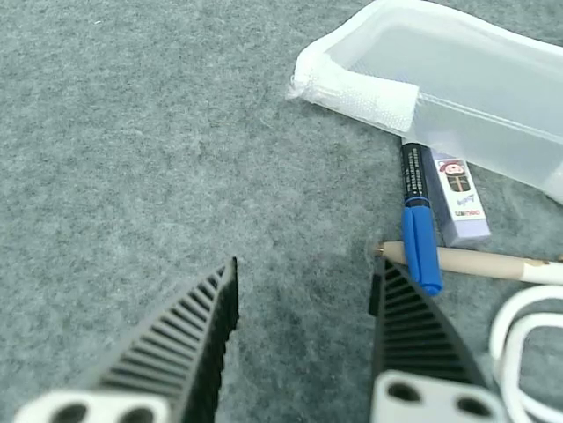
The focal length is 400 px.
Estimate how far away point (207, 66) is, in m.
0.259
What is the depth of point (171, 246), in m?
0.191
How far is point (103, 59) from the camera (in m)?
0.271
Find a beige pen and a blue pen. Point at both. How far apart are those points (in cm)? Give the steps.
Beige pen: pixel (468, 262), depth: about 16.9 cm
Blue pen: pixel (419, 238), depth: about 17.4 cm
Gap across the image: about 2.1 cm
Depth gap = 17.4 - 16.9 = 0.5 cm
Straight-line distance = sqrt(gap across the image^2 + depth gap^2) = sqrt(2.1^2 + 0.5^2) = 2.2 cm
